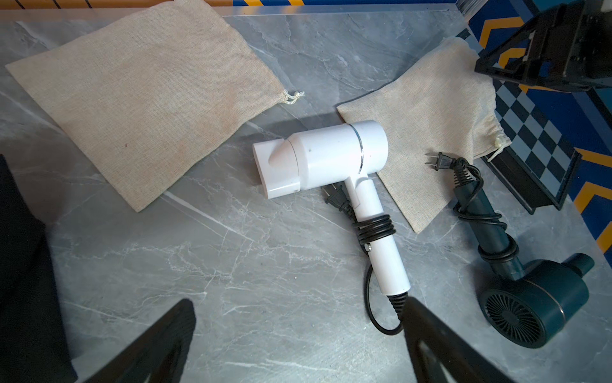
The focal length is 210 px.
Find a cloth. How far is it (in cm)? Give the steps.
Pixel: (154, 86)
Edge pixels: (71, 139), (225, 22)
Apparent size = sqrt((225 - 71)**2 + (139 - 22)**2) = 193 px
Physical size ~ 24.1 cm
Distance from the camera = focal length * physical size / apparent size = 210 * 24.1 / 193 = 26.2 cm
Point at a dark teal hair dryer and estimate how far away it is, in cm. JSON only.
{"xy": [540, 293], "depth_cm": 26.2}
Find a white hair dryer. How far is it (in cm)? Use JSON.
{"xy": [326, 156], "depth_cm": 23.8}
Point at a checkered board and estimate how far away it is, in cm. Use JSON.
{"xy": [540, 145], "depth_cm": 38.3}
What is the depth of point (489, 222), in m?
0.29
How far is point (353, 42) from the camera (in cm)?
39.2
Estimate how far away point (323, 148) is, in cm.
23.7
